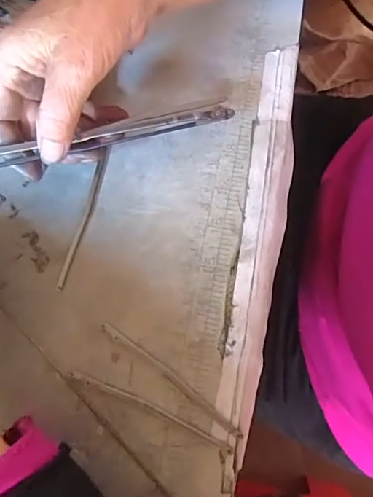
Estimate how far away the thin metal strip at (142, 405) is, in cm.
23.6
